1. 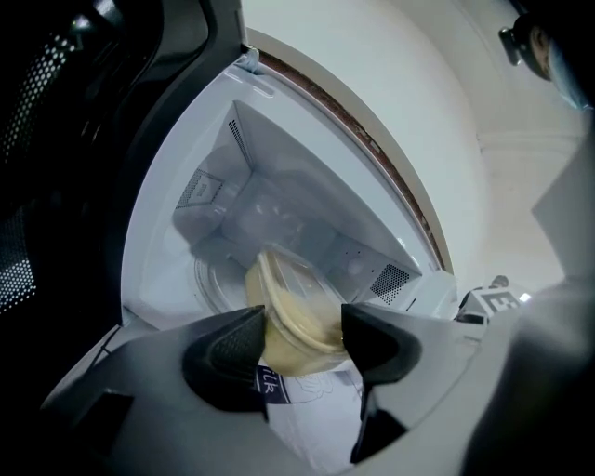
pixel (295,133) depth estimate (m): 0.08
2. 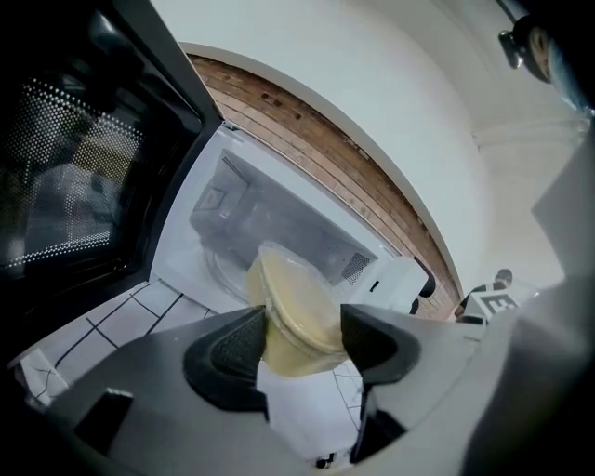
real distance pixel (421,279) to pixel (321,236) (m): 0.31
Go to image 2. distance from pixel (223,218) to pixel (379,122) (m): 0.75
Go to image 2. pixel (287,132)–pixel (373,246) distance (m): 0.63
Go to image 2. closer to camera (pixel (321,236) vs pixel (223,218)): pixel (223,218)
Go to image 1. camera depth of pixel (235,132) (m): 0.10
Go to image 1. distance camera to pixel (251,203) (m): 0.34
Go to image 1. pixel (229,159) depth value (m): 0.15
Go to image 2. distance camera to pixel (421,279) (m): 0.21
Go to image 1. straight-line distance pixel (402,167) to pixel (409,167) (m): 0.04
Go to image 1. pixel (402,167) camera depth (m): 0.53
